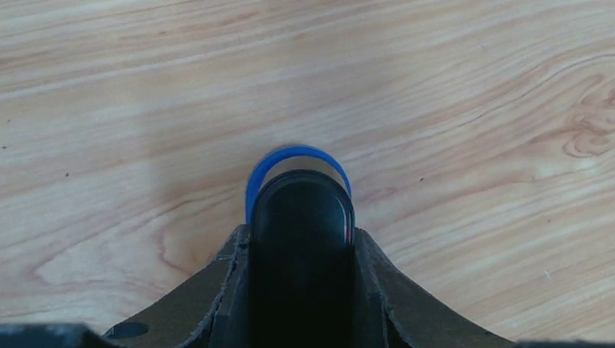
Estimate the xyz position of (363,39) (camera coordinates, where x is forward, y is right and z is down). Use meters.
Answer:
(0.178, 0.021, -0.050)

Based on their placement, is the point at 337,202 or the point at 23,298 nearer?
the point at 337,202

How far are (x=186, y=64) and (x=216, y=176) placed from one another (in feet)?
0.129

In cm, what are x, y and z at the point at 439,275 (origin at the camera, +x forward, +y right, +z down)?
(19.0, 5.3, 4.1)

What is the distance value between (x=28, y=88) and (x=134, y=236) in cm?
5.8

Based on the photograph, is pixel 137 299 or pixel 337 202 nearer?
pixel 337 202

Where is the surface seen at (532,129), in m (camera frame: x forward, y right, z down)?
(0.197, 0.093, -0.018)

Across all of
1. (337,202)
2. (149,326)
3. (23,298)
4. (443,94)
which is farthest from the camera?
(443,94)

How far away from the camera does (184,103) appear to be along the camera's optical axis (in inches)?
6.42

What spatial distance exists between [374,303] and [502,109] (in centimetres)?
12.8

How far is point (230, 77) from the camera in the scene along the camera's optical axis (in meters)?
0.166

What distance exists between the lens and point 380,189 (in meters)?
0.182

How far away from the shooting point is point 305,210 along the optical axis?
0.121 m

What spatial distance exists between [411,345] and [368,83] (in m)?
0.126

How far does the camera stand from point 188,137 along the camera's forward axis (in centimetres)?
16.4

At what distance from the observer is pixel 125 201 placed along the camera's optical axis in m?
0.160

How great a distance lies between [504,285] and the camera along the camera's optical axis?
19.8 cm

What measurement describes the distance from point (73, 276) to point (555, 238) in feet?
0.623

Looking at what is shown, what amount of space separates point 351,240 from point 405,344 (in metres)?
0.055

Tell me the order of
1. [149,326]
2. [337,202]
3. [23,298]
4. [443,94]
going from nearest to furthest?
1. [149,326]
2. [337,202]
3. [23,298]
4. [443,94]

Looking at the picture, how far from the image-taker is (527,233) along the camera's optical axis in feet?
0.654

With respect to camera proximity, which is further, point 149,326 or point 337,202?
point 337,202

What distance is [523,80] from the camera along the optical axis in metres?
0.195
